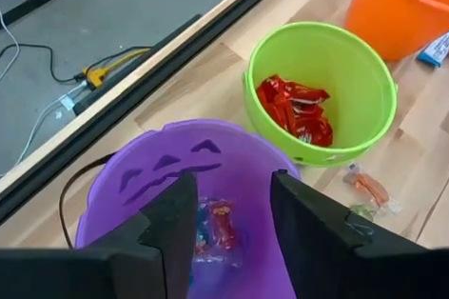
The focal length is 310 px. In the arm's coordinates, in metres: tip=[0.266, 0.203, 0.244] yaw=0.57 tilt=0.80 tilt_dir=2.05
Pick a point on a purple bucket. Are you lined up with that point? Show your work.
Purple bucket: pixel (205, 146)
Where the gripper would land, going straight down: (195, 246)
Gap right in the picture: about 0.002 m
Gap up in the picture: about 0.077 m
Picture right, in the arm's axes = (cos(yaw), sin(yaw)) = (cos(0.57), sin(0.57)) = (0.842, 0.540)
Picture up, in the arm's axes = (-sin(yaw), cos(yaw)) = (-0.540, 0.842)
Move = gap right * picture right + gap up * picture up = 0.002 * (0.842, 0.540) + 0.077 * (-0.540, 0.842) = (-0.040, 0.066) m
Goal = tip + move = (0.266, 0.203) + (-0.040, 0.066) = (0.226, 0.269) m
Length of the move = sqrt((-0.040)^2 + 0.066^2) = 0.077 m
Lined up (within 0.02 m)? 0.077 >= 0.02, so no
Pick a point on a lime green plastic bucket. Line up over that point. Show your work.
Lime green plastic bucket: pixel (311, 51)
Where the gripper would land, going straight down: (195, 246)
Gap right in the picture: about 0.124 m
Gap up in the picture: about 0.203 m
Picture right, in the arm's axes = (cos(yaw), sin(yaw)) = (cos(0.57), sin(0.57)) = (0.842, 0.540)
Picture up, in the arm's axes = (-sin(yaw), cos(yaw)) = (-0.540, 0.842)
Move = gap right * picture right + gap up * picture up = 0.124 * (0.842, 0.540) + 0.203 * (-0.540, 0.842) = (-0.005, 0.238) m
Goal = tip + move = (0.266, 0.203) + (-0.005, 0.238) = (0.261, 0.441) m
Length of the move = sqrt((-0.005)^2 + 0.238^2) = 0.238 m
Lined up already (within 0.02 m)? 0.238 >= 0.02, so no
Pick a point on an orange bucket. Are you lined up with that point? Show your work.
Orange bucket: pixel (400, 18)
Where the gripper would land, going straight down: (195, 246)
Gap right in the picture: about 0.236 m
Gap up in the picture: about 0.250 m
Picture right, in the arm's axes = (cos(yaw), sin(yaw)) = (cos(0.57), sin(0.57)) = (0.842, 0.540)
Picture up, in the arm's axes = (-sin(yaw), cos(yaw)) = (-0.540, 0.842)
Move = gap right * picture right + gap up * picture up = 0.236 * (0.842, 0.540) + 0.250 * (-0.540, 0.842) = (0.064, 0.338) m
Goal = tip + move = (0.266, 0.203) + (0.064, 0.338) = (0.330, 0.541) m
Length of the move = sqrt(0.064^2 + 0.338^2) = 0.344 m
Lined up (within 0.02 m)? 0.344 >= 0.02, so no
